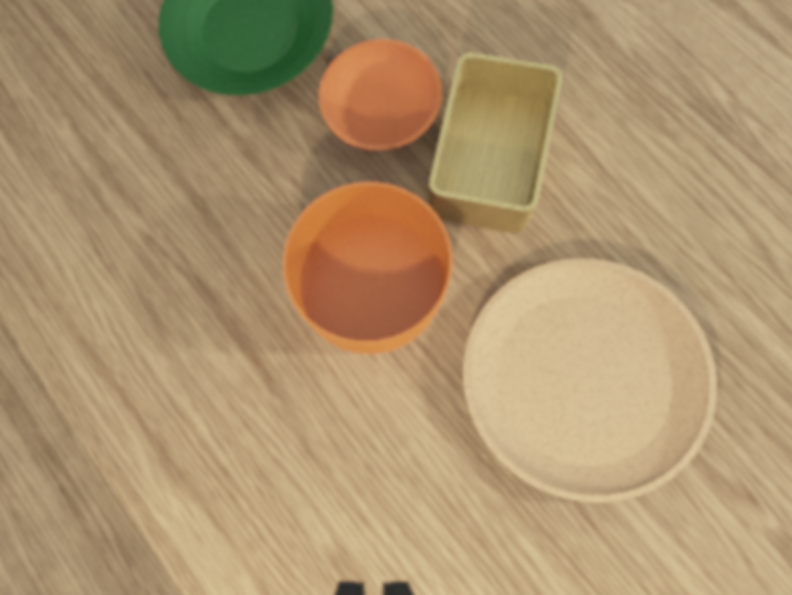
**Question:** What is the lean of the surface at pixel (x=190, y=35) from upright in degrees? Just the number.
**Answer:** 62

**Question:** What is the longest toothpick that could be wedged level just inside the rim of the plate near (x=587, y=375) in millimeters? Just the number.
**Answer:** 163

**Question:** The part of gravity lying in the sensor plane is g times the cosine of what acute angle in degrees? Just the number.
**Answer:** 74

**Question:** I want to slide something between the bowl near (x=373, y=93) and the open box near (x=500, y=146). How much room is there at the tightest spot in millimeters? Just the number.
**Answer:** 6

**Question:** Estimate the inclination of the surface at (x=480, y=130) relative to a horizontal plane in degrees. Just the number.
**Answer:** 0

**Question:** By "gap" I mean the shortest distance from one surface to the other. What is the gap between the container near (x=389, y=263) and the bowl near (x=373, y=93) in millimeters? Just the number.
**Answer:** 41

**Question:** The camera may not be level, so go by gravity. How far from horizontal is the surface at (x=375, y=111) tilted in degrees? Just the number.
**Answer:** 0

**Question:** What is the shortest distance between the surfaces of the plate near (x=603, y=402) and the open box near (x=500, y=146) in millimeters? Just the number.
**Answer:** 33

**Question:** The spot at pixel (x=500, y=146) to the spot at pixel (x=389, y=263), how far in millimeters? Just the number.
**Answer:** 128

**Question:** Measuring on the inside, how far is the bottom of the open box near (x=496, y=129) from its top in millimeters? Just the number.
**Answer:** 39

